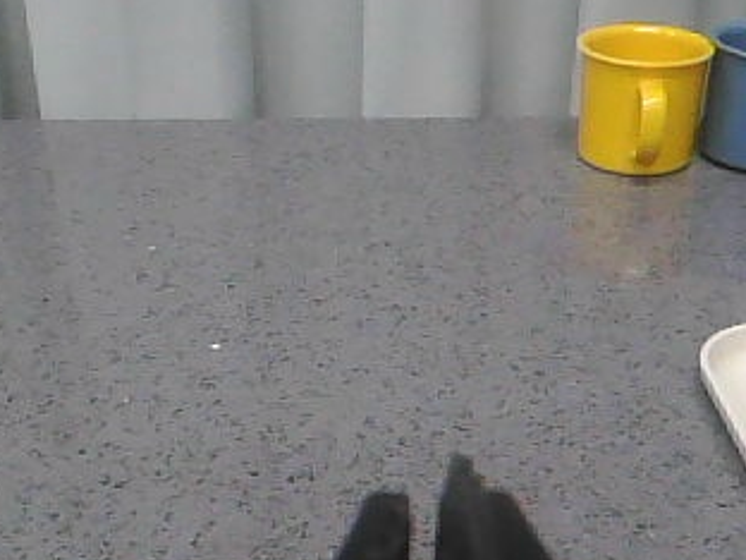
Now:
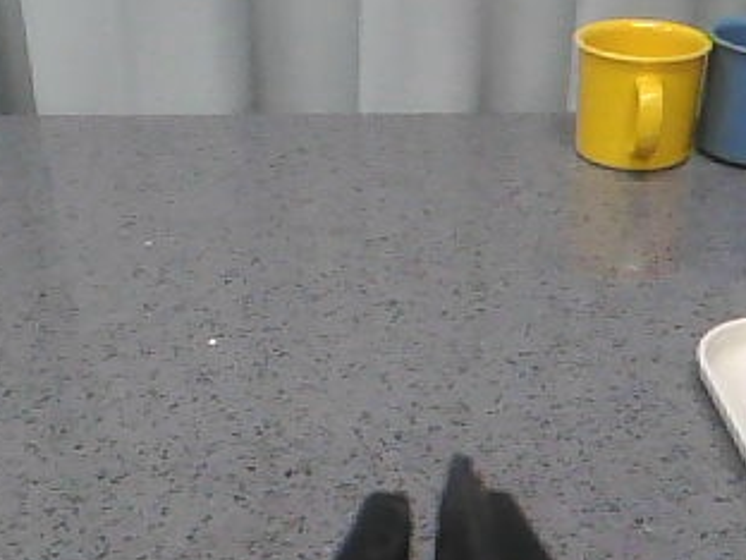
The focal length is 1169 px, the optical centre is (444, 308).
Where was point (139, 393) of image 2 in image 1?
[142, 398]
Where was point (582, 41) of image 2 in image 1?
[584, 46]
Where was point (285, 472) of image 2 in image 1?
[288, 477]
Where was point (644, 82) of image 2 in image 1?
[647, 87]
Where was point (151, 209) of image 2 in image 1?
[154, 213]
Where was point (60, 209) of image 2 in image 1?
[64, 213]
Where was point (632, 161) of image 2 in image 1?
[634, 166]
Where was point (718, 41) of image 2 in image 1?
[721, 46]
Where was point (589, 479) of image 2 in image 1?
[591, 485]
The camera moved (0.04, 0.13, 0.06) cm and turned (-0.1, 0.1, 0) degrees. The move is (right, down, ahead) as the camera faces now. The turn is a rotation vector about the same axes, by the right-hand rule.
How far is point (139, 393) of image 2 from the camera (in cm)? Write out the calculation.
Match in image 1: (142, 398)
Lens distortion: small
Without the rotation = (142, 398) rotated by (0.1, -0.1, 0) degrees = (140, 396)
Disparity in y = 396 - 393 = 3 px, too small to triangulate
Estimated depth ≈ 46.0 cm
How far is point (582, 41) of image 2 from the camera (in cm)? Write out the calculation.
Match in image 1: (584, 46)
Lens distortion: small
Without the rotation = (584, 46) rotated by (0.1, -0.1, 0) degrees = (582, 44)
Disparity in y = 44 - 41 = 3 px, too small to triangulate
Estimated depth ≈ 66.0 cm
